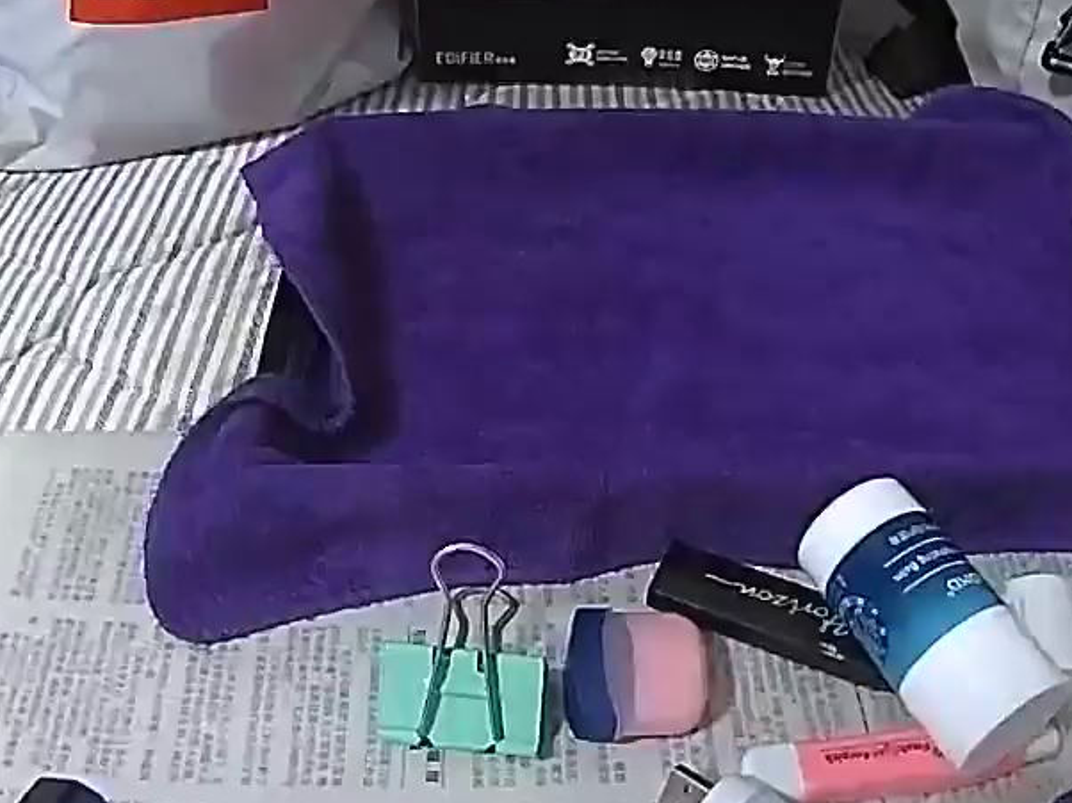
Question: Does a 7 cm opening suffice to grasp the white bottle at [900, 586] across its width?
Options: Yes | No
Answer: Yes

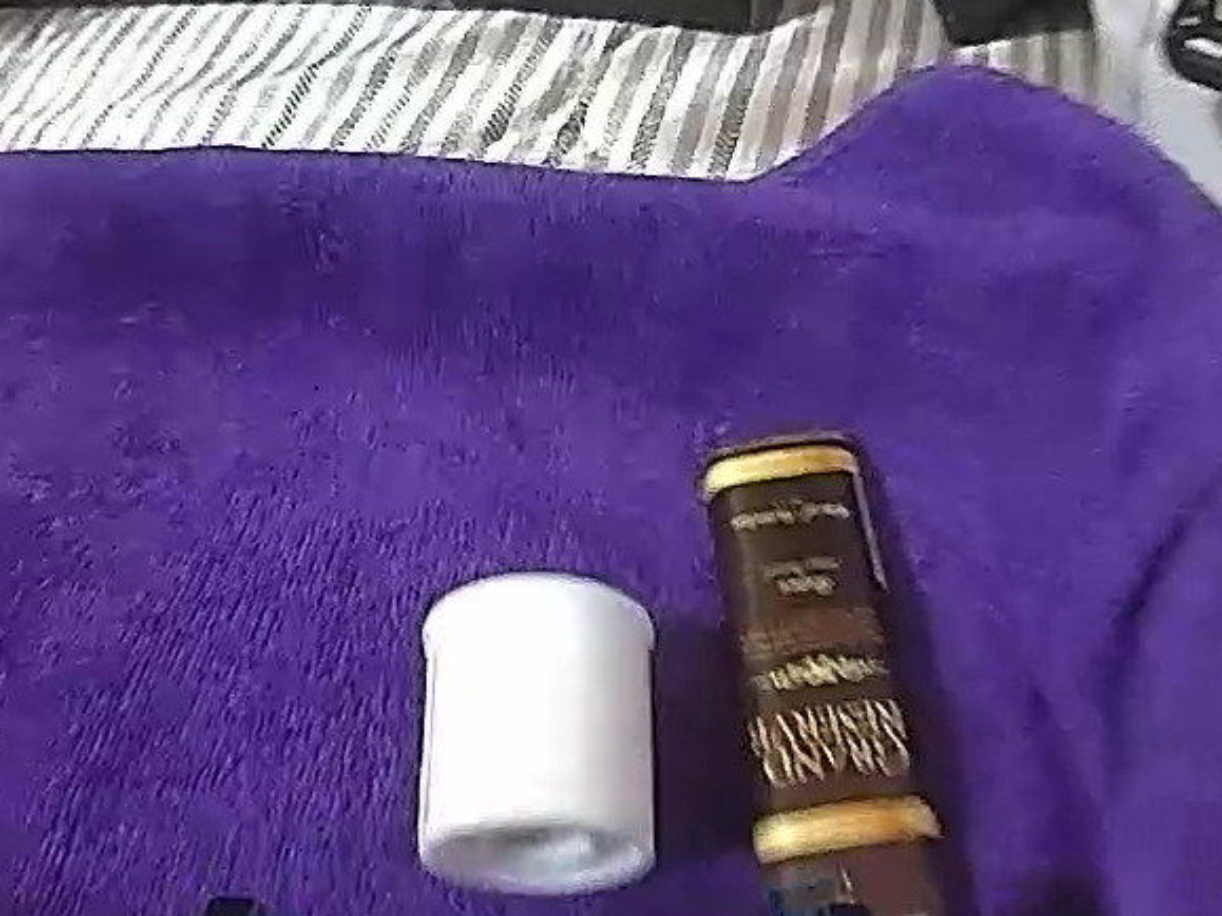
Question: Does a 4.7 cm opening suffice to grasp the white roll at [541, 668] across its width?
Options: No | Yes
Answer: Yes

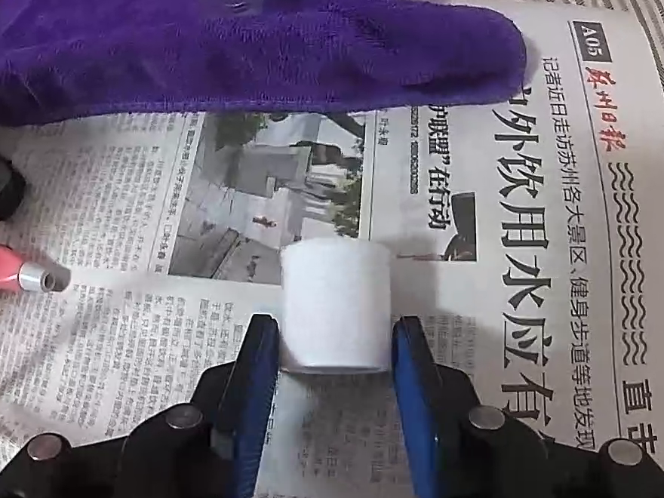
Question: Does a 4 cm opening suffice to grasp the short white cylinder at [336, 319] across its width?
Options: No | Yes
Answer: Yes

